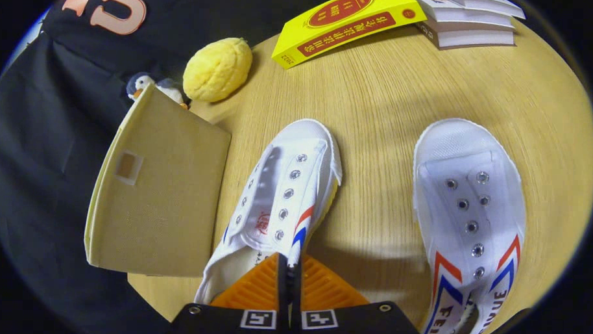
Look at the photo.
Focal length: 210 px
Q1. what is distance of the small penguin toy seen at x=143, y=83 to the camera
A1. The camera is 44.2 centimetres from the small penguin toy seen at x=143, y=83.

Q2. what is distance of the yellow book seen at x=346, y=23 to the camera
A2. The camera is 22.8 centimetres from the yellow book seen at x=346, y=23.

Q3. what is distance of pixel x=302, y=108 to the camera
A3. The camera is 28.1 centimetres from pixel x=302, y=108.

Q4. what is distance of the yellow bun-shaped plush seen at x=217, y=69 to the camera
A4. The camera is 34.4 centimetres from the yellow bun-shaped plush seen at x=217, y=69.

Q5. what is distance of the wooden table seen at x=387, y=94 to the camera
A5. The camera is 21.5 centimetres from the wooden table seen at x=387, y=94.

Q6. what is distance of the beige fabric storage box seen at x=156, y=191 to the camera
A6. The camera is 21.3 centimetres from the beige fabric storage box seen at x=156, y=191.

